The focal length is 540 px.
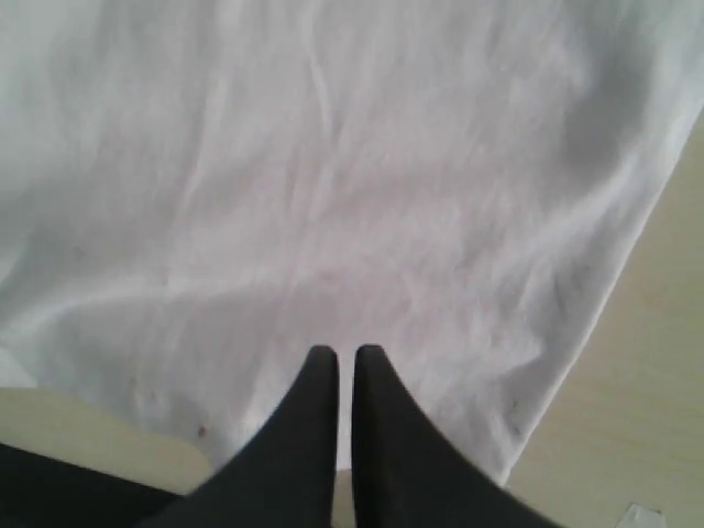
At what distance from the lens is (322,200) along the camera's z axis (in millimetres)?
157

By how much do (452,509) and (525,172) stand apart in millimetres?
106

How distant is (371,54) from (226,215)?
0.06m

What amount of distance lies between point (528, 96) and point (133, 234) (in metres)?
0.12

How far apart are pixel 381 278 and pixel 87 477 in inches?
5.75

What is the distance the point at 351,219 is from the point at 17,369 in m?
0.14

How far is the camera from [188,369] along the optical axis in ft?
0.60

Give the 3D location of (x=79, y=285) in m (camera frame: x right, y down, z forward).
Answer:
(-0.088, 0.015, 0.177)

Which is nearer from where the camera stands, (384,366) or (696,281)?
(384,366)

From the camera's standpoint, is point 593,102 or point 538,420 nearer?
point 593,102

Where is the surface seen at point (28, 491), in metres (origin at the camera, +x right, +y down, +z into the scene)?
(-0.128, 0.100, 0.218)

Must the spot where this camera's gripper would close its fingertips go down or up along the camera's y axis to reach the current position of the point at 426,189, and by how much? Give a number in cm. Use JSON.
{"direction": "up", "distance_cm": 4.6}

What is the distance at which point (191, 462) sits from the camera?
203 mm

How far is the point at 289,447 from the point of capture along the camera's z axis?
0.254ft

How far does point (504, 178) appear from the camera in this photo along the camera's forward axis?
0.15 metres

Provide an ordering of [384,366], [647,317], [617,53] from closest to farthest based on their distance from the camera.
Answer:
[384,366]
[617,53]
[647,317]

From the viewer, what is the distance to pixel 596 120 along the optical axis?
0.14 meters

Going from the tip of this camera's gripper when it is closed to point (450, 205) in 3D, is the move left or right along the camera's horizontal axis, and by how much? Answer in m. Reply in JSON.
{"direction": "right", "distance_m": 0.029}

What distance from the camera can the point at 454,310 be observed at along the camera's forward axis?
6.52 inches

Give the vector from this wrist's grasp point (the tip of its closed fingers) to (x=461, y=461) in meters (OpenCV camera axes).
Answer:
(0.016, -0.001, -0.045)

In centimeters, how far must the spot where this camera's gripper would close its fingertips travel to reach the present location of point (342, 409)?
1.8

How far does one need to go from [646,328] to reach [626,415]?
1.26 inches

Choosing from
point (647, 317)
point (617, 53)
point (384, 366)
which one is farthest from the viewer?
point (647, 317)

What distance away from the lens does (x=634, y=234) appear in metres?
0.15

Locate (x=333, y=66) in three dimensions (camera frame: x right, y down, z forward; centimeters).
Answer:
(-0.4, -4.6, 14.4)

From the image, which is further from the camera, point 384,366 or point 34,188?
point 34,188

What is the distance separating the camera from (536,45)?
0.14m
